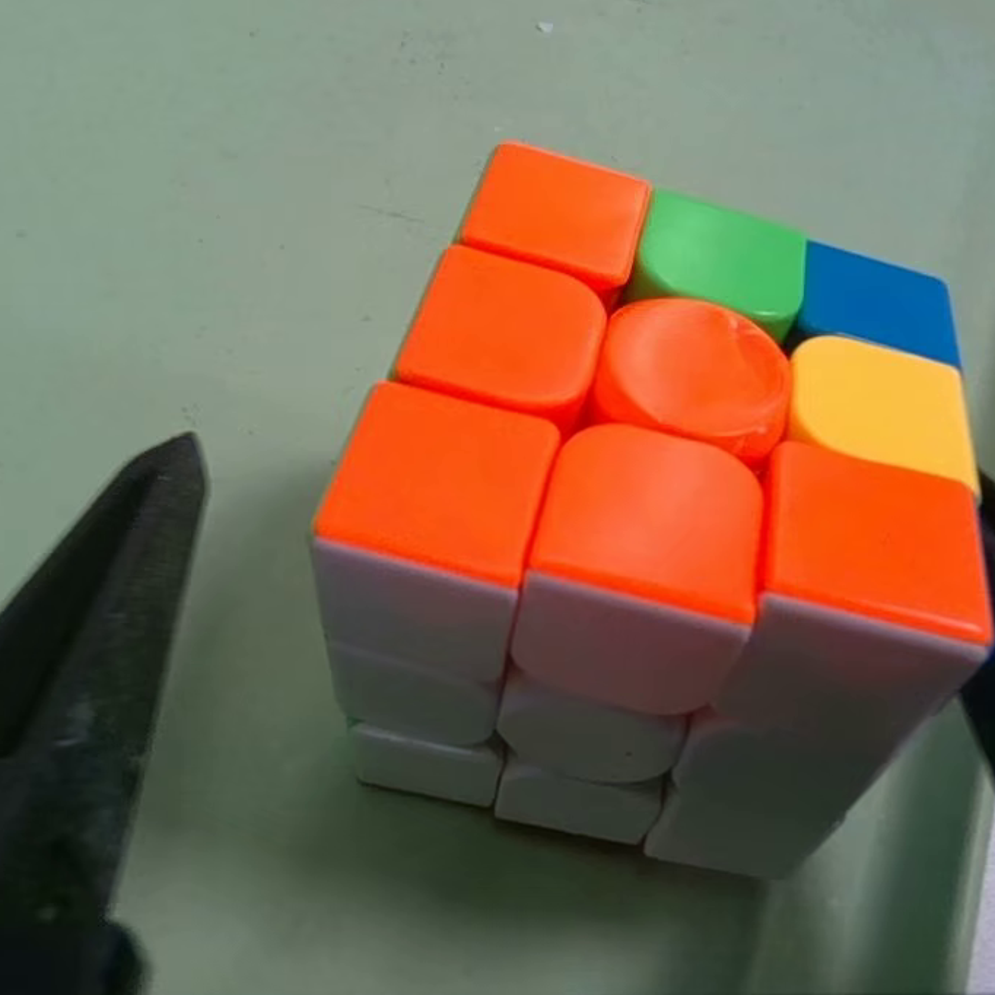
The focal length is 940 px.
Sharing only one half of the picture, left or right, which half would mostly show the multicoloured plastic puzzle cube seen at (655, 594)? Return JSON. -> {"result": "right"}
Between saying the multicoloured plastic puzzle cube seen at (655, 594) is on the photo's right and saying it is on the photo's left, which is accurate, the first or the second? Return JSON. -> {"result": "the first"}
